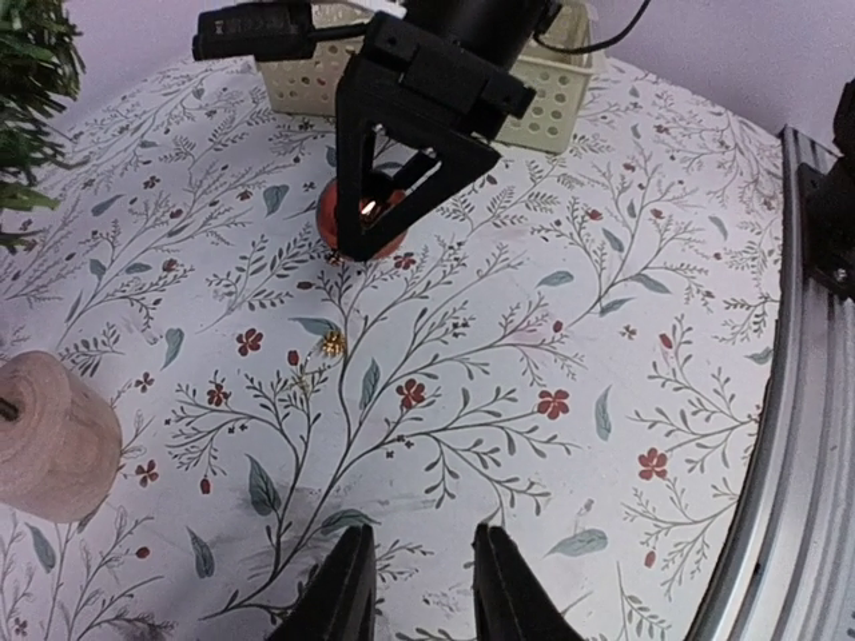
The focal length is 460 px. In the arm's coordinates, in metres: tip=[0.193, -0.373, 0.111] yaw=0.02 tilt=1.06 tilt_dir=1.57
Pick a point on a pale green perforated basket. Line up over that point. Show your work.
Pale green perforated basket: at (301, 87)
Spot straight below the gripper: (416, 570)
Gap right in the image ≈ -0.103 m
Gap up in the image ≈ 0.347 m
Image right, in the arm's axes = (cos(yaw), sin(yaw)) = (cos(0.02), sin(0.02)) = (1.000, 0.020)
Image up, in the arm's axes = (-sin(yaw), cos(yaw)) = (-0.020, 1.000)
Move = gap right × image right + gap up × image up = -0.103 × (1.000, 0.020) + 0.347 × (-0.020, 1.000) = (-0.110, 0.345) m
Target = tip + move = (0.193, -0.373) + (-0.110, 0.345) = (0.083, -0.028) m
Distance to move = √((-0.110)² + 0.345²) = 0.362 m
Lined up already (within 0.02 m)? 0.362 ≥ 0.02, so no
